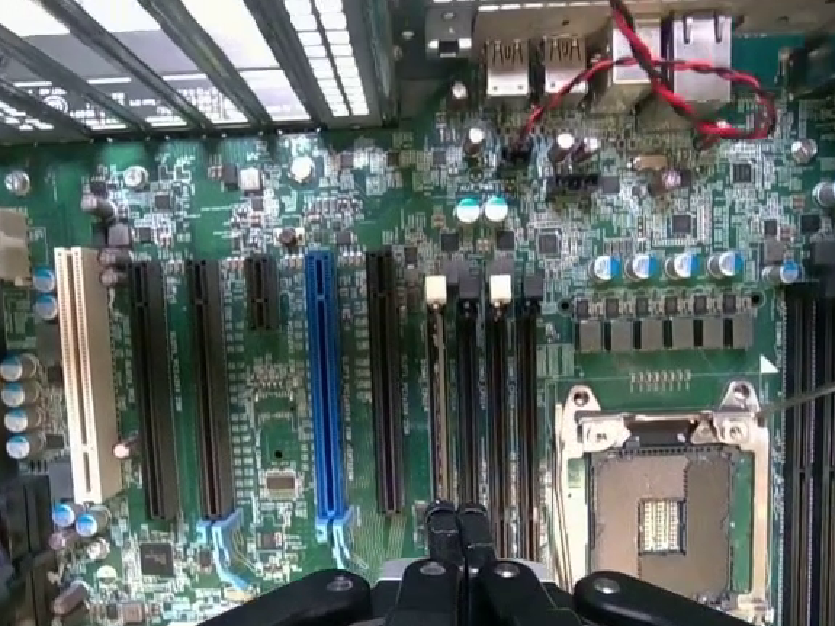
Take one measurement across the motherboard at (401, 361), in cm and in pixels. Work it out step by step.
Actual size ≈ 27.0 cm
Endpoints: (15, 383), (790, 340)
Apparent size = √((790 − 15)² + (383 − 340)²) = 776 px
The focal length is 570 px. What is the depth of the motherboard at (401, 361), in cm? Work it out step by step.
Depth = focal length × actual size ÷ apparent size = 570 × 27.0 ÷ 776 = 19.8 cm
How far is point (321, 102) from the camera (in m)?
0.169
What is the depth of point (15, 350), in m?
0.201
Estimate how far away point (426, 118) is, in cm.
19.4
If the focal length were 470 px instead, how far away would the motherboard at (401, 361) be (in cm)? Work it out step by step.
Depth = focal length × actual size ÷ apparent size = 470 × 27.0 ÷ 776 = 16.4 cm
